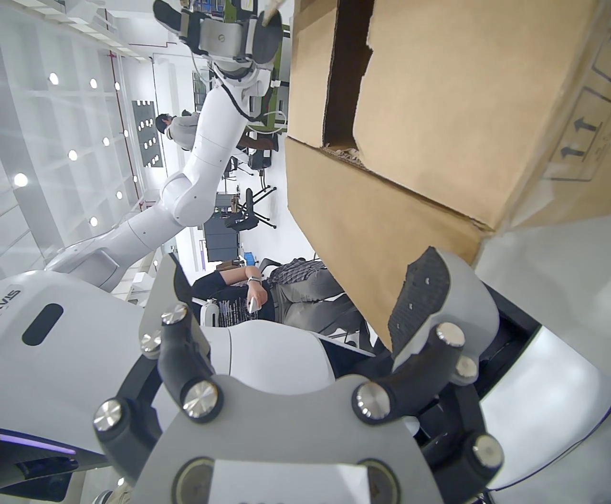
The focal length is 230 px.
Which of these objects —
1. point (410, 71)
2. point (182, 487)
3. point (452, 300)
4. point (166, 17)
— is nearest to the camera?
point (182, 487)

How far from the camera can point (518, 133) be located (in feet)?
0.240

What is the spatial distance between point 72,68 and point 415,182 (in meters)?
6.627

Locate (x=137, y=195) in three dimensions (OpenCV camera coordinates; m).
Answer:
(-4.006, -1.230, 5.655)

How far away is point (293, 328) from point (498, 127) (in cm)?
45.8

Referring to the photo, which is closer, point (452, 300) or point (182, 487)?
point (182, 487)

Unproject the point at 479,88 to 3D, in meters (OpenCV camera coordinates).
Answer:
(0.070, -0.060, 0.080)

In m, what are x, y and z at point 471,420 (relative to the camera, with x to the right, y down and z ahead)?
(0.053, 0.053, 0.064)

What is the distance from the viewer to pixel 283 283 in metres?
1.094

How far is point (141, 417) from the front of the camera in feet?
0.215

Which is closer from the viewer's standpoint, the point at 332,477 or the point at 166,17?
the point at 332,477

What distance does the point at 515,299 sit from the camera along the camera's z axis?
0.213m

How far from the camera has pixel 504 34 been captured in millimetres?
68

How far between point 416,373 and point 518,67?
0.105 meters

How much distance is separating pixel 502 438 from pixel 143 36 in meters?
7.489

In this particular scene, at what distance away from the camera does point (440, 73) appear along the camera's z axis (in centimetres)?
9.2

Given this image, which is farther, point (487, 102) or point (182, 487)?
point (487, 102)

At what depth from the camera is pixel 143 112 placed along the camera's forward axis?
5.125 meters

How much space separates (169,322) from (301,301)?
991 millimetres

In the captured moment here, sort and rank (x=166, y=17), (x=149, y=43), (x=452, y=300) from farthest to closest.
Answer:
(x=149, y=43)
(x=166, y=17)
(x=452, y=300)

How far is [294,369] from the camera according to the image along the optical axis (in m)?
0.386

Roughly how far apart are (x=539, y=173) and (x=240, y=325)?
46.2 cm

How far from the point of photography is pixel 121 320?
0.345 metres
